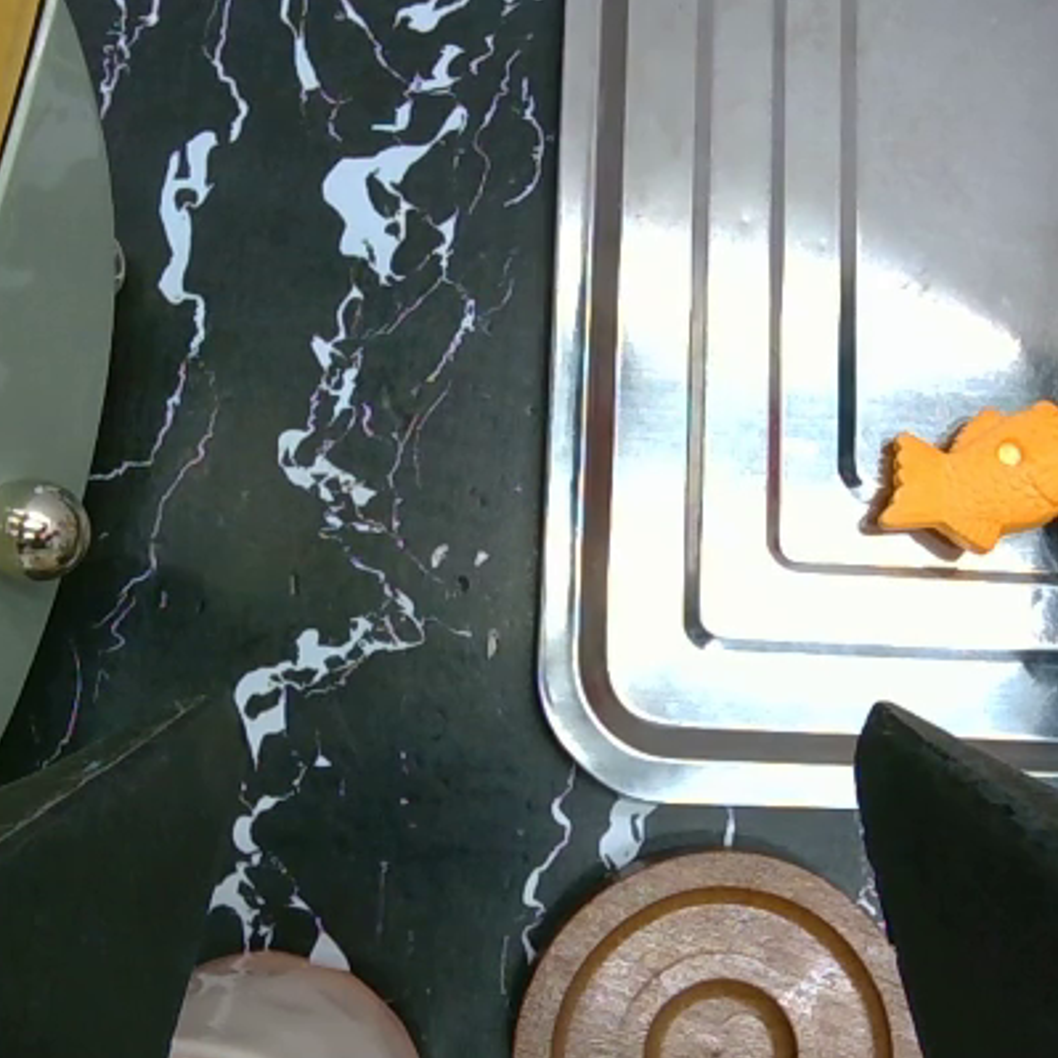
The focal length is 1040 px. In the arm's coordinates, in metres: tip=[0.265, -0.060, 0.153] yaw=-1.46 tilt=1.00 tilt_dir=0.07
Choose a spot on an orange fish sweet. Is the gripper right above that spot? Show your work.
Orange fish sweet: at (1014, 468)
Where the gripper would land: (520, 726)
Offset right in the image ≈ 0.135 m
Offset up in the image ≈ 0.071 m
Image right, in the arm's axes = (cos(yaw), sin(yaw)) = (cos(-1.46), sin(-1.46)) = (0.111, -0.994)
Image up, in the arm's axes = (-sin(yaw), cos(yaw)) = (0.994, 0.111)
Move = offset right · image right + offset up · image up = 0.135 · (0.111, -0.994) + 0.071 · (0.994, 0.111) = (0.086, -0.126) m
New position = tip + move = (0.265, -0.060) + (0.086, -0.126) = (0.351, -0.186) m
Length of the move = √(0.086² + (-0.126)²) = 0.153 m
Lined up (within 0.02 m)? 0.153 ≥ 0.02, so no
